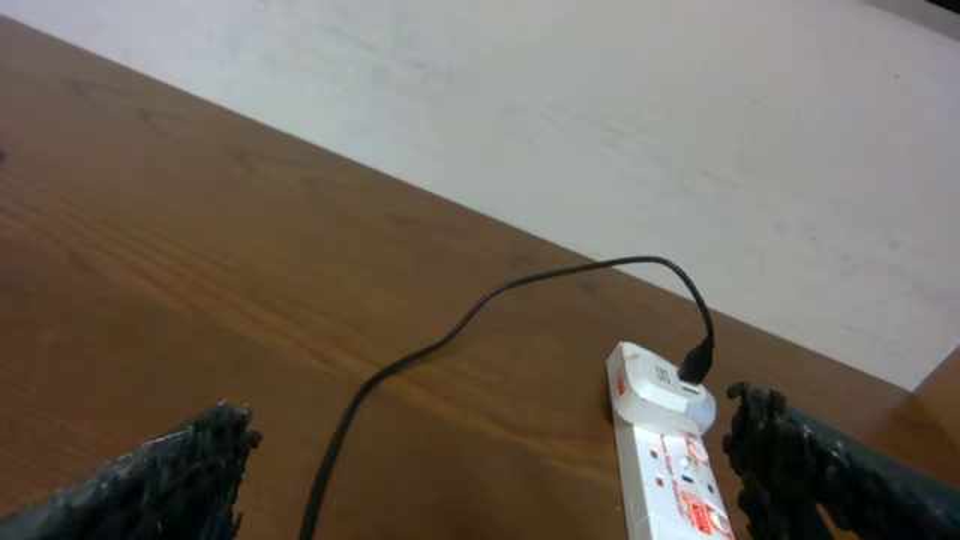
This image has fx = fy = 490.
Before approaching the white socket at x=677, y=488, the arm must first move twelve centimetres right and eighteen centimetres down.
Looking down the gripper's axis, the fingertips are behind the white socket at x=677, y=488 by fourteen centimetres.
